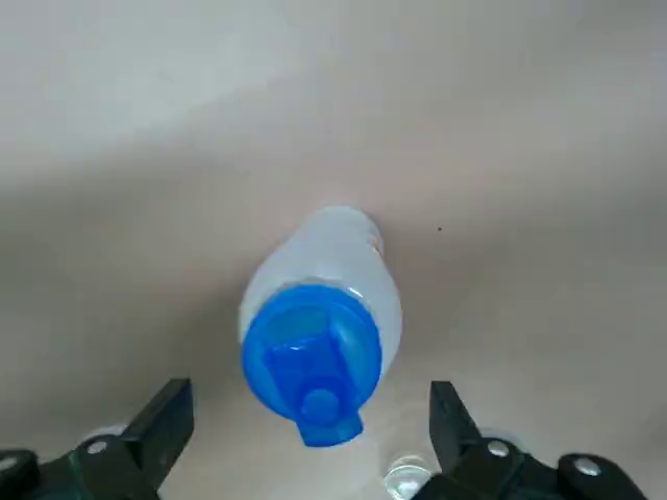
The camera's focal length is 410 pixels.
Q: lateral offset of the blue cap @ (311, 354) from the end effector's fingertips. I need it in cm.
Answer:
left: 0.2 cm
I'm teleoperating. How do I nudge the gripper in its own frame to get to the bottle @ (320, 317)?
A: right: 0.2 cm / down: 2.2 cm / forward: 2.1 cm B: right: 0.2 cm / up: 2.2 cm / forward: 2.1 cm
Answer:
B
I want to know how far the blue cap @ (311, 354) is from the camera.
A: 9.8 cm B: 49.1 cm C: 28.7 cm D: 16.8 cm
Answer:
D
